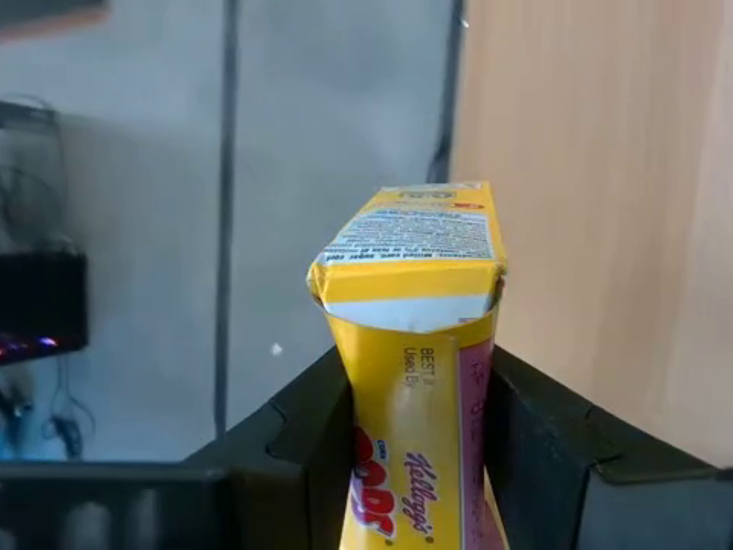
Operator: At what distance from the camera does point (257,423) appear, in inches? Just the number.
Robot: 2.7
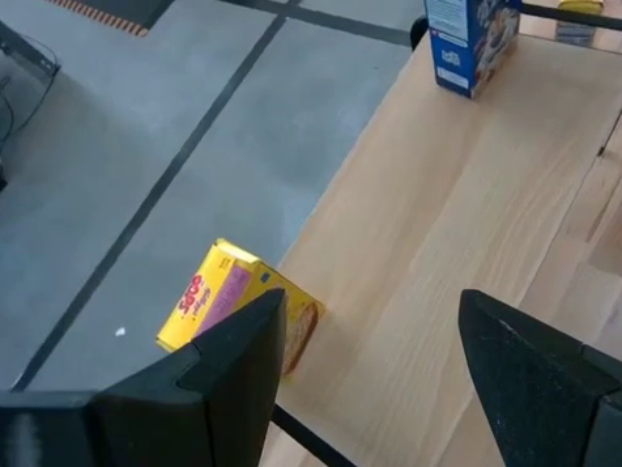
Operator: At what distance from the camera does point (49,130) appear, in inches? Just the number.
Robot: 94.5
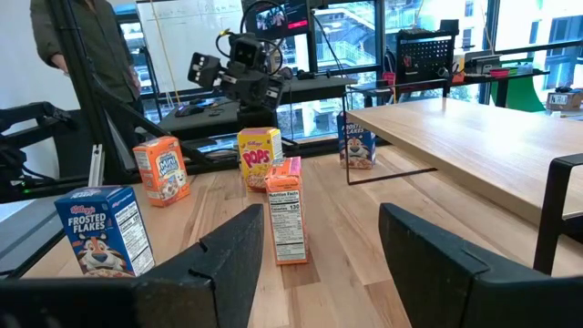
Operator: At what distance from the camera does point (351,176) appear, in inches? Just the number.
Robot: 24.7
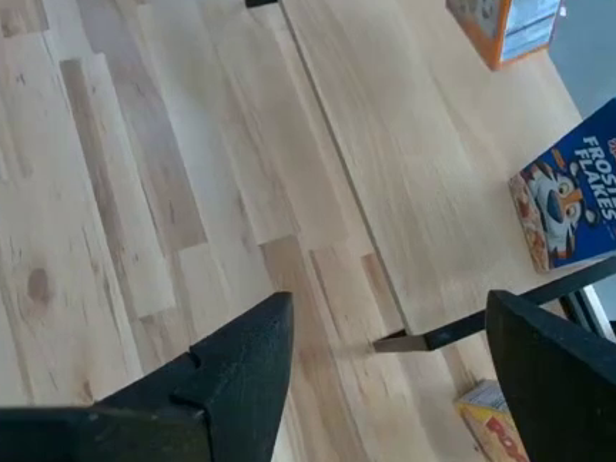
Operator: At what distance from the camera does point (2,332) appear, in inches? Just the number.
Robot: 17.0
